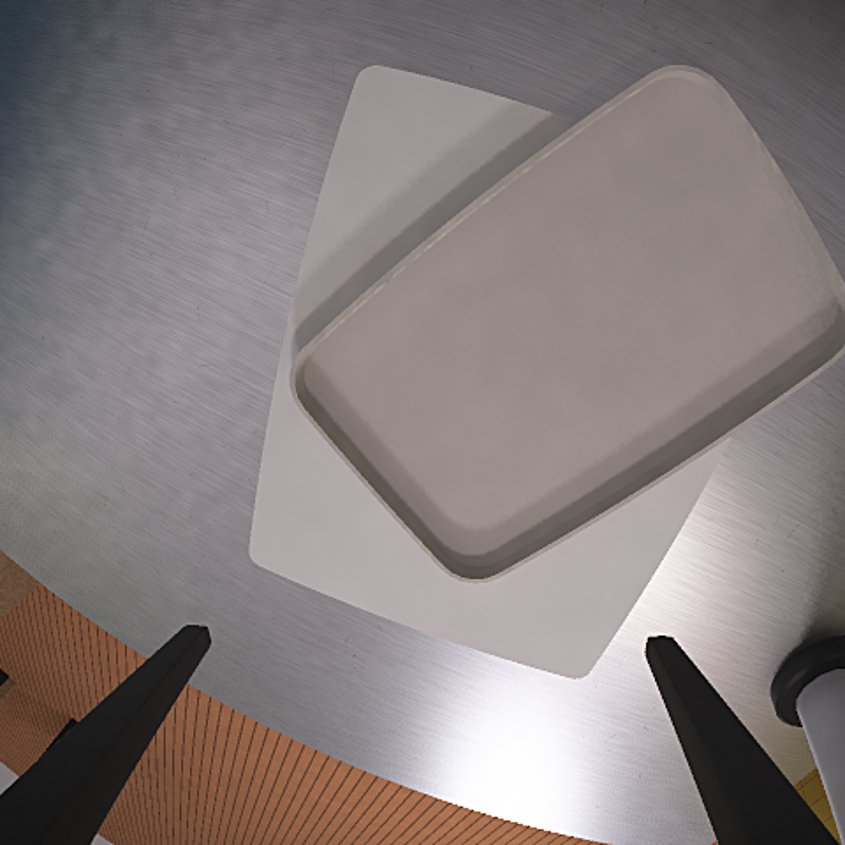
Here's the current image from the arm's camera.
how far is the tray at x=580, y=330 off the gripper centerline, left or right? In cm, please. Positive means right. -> 7
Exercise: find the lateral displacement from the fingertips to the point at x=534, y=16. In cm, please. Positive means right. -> 4
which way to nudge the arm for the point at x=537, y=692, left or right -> right
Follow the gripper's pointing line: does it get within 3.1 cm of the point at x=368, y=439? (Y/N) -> N
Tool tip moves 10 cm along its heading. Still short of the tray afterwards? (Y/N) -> Y
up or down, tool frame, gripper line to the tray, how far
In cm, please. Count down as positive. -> -4
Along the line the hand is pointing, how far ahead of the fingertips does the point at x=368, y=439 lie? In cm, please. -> 23
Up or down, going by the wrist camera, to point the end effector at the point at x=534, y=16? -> up
